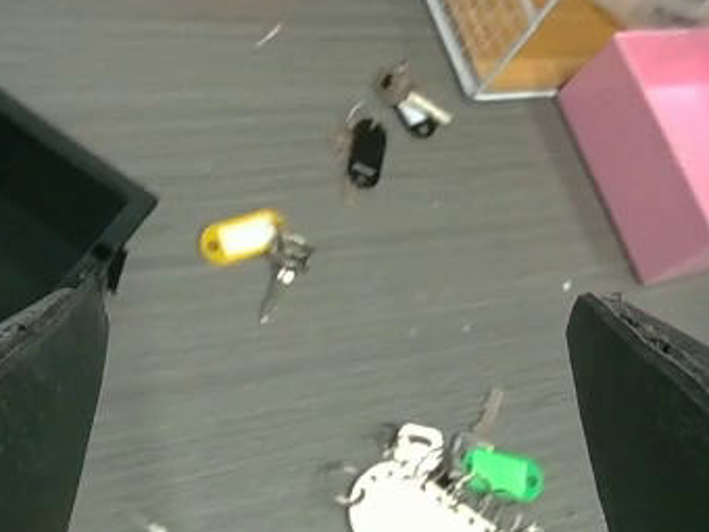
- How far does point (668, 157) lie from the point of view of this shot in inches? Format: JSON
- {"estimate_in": 19.0}
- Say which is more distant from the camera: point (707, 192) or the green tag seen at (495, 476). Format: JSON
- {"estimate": "point (707, 192)"}
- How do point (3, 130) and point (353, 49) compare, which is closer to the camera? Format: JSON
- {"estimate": "point (3, 130)"}
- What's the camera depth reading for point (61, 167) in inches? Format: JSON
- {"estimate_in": 13.6}
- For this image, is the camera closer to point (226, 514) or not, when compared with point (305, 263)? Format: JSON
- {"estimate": true}
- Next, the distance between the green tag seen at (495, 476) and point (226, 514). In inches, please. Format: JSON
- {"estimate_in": 5.6}
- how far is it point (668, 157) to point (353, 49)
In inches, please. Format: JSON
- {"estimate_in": 8.1}
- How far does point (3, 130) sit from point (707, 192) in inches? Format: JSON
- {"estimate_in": 18.3}
